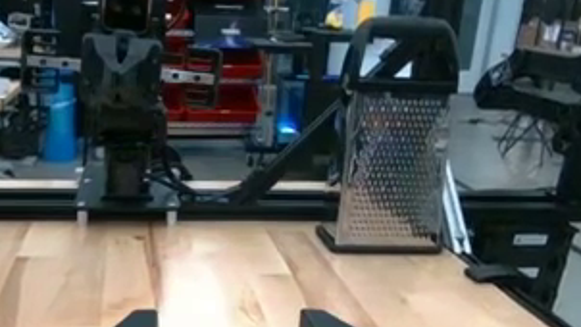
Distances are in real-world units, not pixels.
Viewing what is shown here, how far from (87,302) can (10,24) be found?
13.592 feet

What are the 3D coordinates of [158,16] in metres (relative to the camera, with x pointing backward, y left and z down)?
(-0.607, 0.129, -0.142)

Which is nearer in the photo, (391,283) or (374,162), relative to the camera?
(391,283)

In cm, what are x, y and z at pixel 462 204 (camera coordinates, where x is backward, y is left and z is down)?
(-83.3, -21.1, 5.5)

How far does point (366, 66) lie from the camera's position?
0.694 metres

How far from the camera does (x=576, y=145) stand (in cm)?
87.7

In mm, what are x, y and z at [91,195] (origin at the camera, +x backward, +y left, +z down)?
(-739, 244, 38)

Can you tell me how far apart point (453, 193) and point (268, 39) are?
11.306 feet

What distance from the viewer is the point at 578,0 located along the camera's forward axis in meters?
5.387

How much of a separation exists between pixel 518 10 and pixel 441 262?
6079mm

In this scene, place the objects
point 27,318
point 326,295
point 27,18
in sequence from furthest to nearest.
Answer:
point 27,18, point 326,295, point 27,318

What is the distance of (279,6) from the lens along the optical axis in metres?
4.505

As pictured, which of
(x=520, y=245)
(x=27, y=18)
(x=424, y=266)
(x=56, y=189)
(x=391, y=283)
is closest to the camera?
(x=391, y=283)

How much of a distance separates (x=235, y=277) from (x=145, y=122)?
0.220 metres

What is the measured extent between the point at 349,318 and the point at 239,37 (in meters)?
3.882

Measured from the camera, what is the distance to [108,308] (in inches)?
19.87

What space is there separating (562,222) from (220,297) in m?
0.523

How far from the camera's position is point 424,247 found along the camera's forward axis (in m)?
0.718

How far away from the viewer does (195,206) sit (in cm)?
75.0

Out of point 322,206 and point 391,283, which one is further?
point 322,206

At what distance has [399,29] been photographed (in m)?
0.678

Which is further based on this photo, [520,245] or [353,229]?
[520,245]

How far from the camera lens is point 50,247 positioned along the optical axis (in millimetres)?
628
